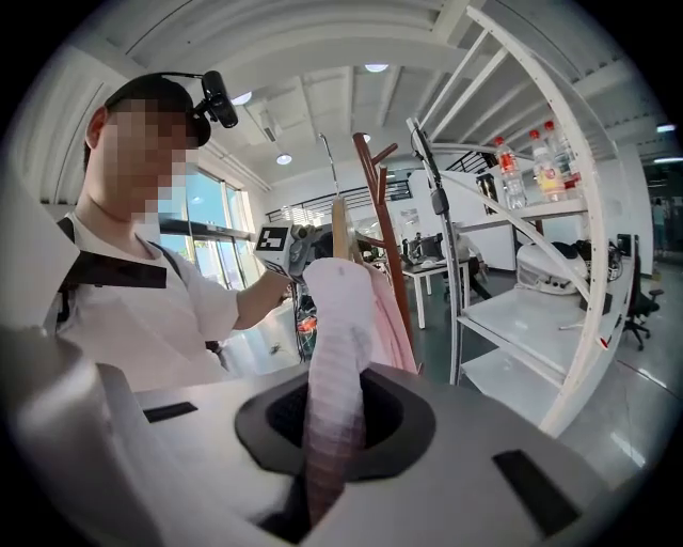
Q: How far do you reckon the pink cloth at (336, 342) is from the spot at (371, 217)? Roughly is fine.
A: 257 inches
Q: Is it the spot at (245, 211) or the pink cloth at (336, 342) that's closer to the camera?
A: the pink cloth at (336, 342)
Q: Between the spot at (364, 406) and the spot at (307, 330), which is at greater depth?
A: the spot at (307, 330)
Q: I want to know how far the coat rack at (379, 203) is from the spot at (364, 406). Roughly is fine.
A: 15 inches
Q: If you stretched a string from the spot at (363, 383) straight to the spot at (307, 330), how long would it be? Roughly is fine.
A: 72 inches
